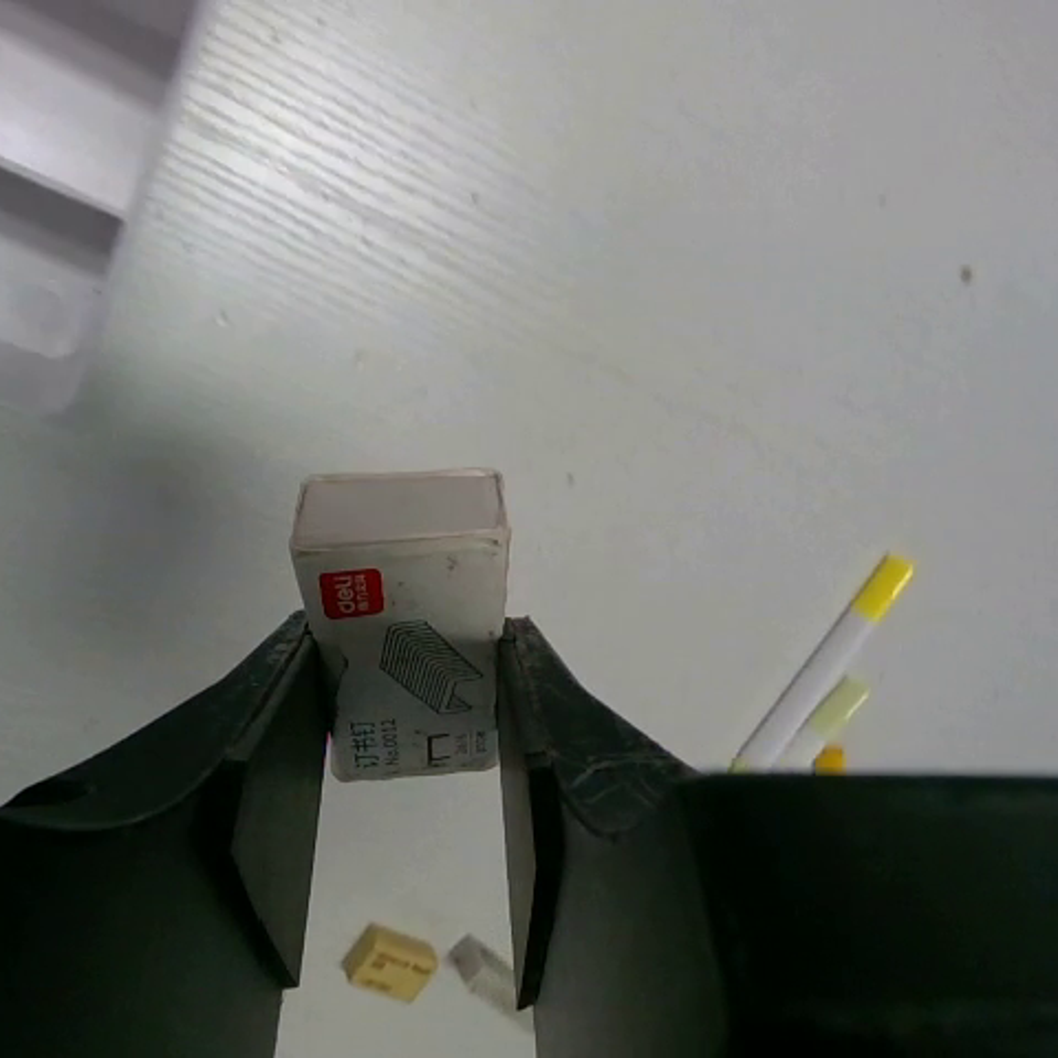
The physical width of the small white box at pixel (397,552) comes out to 2.9 cm.
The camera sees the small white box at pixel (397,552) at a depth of 12.3 cm.
